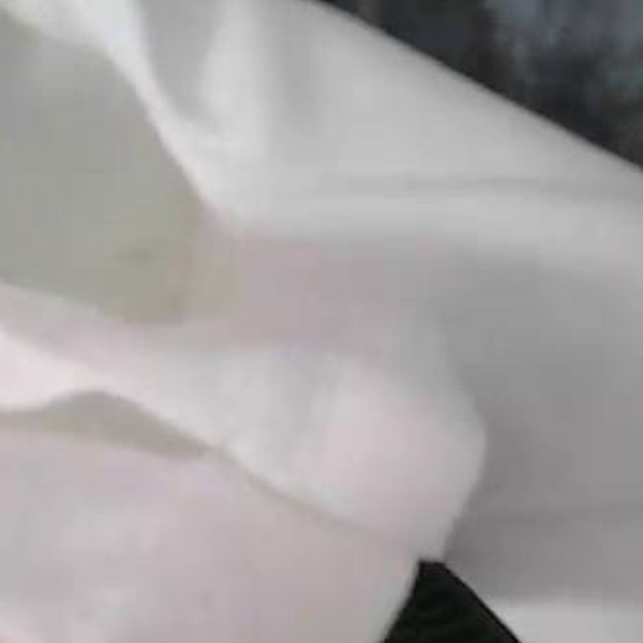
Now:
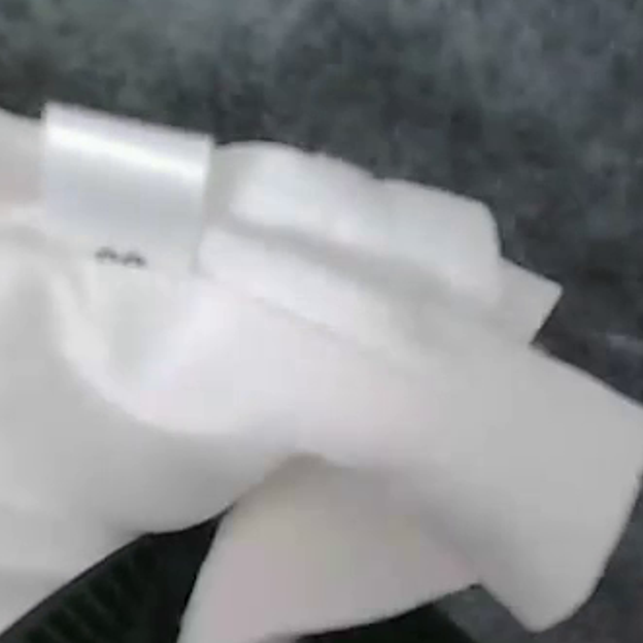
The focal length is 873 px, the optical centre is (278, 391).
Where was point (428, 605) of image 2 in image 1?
on the gripper
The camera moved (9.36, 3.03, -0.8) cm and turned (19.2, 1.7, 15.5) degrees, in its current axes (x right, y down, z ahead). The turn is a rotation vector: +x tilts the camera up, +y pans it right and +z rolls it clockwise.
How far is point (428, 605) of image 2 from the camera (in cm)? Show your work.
Same point in image 1: it moves with the camera, so can't triangulate
Estimated depth ≈ 10.9 cm
